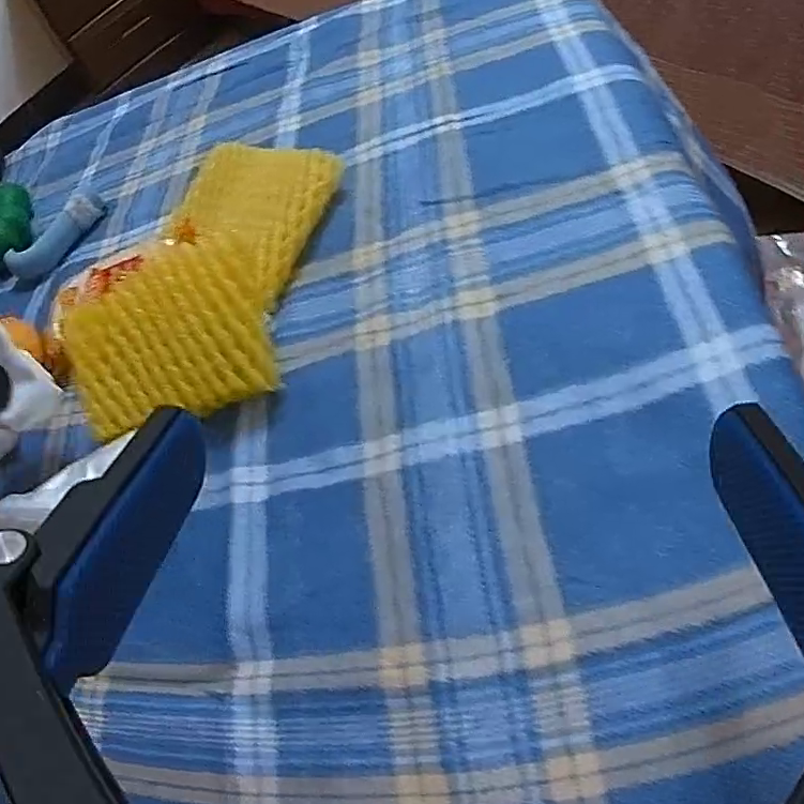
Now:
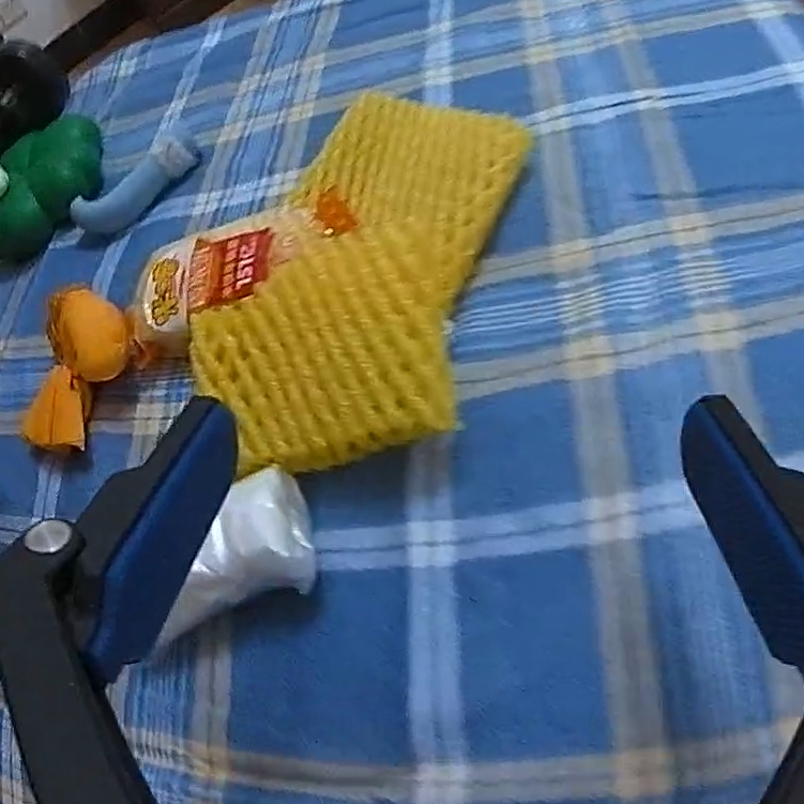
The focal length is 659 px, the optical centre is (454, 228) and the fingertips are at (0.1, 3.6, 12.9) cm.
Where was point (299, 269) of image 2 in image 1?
[150, 272]
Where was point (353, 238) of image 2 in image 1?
[191, 245]
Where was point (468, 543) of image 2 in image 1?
[276, 481]
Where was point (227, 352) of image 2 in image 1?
[96, 340]
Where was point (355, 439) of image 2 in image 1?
[193, 401]
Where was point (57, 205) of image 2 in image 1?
out of view
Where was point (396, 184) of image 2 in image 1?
[236, 213]
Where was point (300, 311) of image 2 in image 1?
[153, 305]
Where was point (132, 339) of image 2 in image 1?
[45, 353]
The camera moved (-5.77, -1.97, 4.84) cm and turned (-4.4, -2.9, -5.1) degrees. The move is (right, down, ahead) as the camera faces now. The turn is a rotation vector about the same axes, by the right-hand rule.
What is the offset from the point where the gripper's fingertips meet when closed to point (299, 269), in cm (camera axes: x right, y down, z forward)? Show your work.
Same point in image 1: (150, 272)
Lens distortion: too large to triangulate
Depth by eye ≈ 18.3 cm
Right of the camera = (x - centre x) * depth / focal length = (299 - 454) * 18.3 / 659 = -4.3 cm
Down from the camera = (y - centre y) * depth / focal length = (269 - 228) * 18.3 / 659 = 1.1 cm
Offset = (right, down, depth) - fingertips = (-4.3, 1.1, 18.3) - (0.1, 3.6, 12.9) = (-4.4, -2.5, 5.4) cm
Would the fingertips close on that exact spot? no
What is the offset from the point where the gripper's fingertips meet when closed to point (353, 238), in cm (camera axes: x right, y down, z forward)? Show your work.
Same point in image 1: (191, 245)
Lens distortion: too large to triangulate
Depth by eye ≈ 19.0 cm
Right of the camera = (x - centre x) * depth / focal length = (353 - 454) * 19.0 / 659 = -2.9 cm
Down from the camera = (y - centre y) * depth / focal length = (238 - 228) * 19.0 / 659 = 0.3 cm
Offset = (right, down, depth) - fingertips = (-2.9, 0.3, 19.0) - (0.1, 3.6, 12.9) = (-3.0, -3.3, 6.1) cm
Would the fingertips close on that exact spot? no
